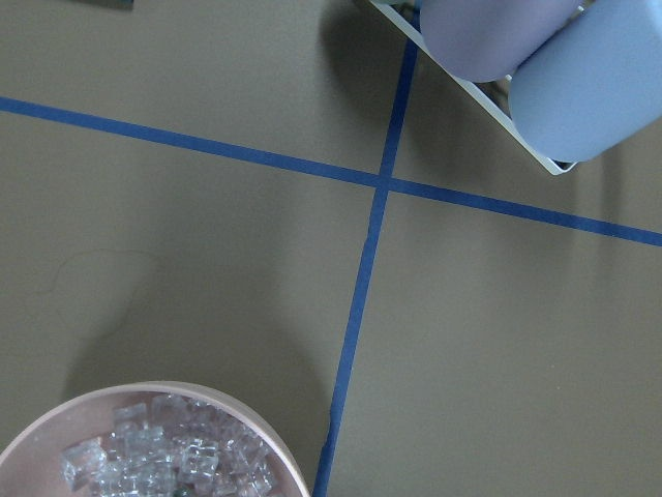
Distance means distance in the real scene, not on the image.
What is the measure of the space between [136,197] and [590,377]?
14.74 inches

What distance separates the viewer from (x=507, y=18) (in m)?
0.248

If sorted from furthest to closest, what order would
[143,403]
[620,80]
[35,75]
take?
[35,75] > [143,403] > [620,80]

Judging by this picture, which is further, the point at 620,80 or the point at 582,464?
the point at 582,464

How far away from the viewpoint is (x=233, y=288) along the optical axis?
36.4 centimetres

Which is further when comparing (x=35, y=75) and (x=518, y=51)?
(x=35, y=75)

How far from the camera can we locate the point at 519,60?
0.287 metres

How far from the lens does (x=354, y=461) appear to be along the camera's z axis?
0.365m

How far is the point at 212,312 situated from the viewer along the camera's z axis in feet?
1.194

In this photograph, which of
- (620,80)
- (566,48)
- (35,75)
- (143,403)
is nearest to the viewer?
(620,80)

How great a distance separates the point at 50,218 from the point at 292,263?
0.612 ft

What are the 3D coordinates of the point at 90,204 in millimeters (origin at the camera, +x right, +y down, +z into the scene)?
(-184, -32, 363)

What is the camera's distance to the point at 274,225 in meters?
0.365

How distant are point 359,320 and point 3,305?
0.270 m

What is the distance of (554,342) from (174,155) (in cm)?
32.5

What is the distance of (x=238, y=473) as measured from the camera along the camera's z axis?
0.332m

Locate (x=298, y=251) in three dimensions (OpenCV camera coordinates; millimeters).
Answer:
(-26, 3, 365)

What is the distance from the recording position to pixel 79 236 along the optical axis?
36.3cm

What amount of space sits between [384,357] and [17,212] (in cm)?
30.0

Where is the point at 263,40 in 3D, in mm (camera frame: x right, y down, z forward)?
(-53, -158, 366)

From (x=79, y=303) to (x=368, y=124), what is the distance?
0.850 ft

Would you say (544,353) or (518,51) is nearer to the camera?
(518,51)

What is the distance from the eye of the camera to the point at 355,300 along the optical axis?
1.201 feet
